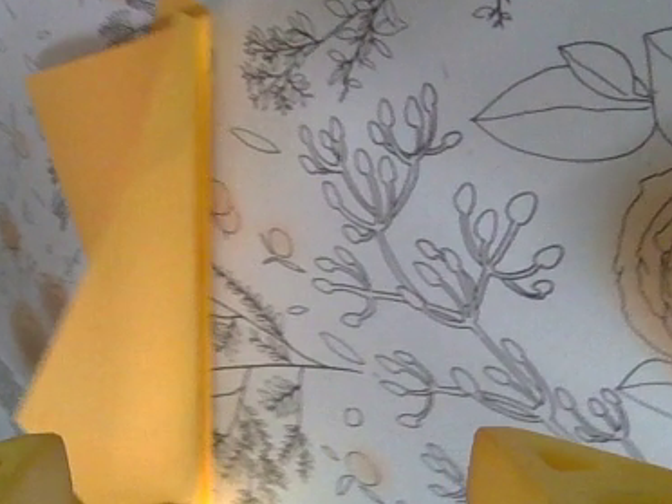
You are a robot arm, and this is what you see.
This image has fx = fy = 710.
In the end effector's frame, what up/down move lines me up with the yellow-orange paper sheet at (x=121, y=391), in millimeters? Down 46 millimeters
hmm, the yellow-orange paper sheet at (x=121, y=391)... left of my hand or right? Left
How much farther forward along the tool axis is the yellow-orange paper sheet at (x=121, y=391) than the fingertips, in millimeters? About 69 millimeters
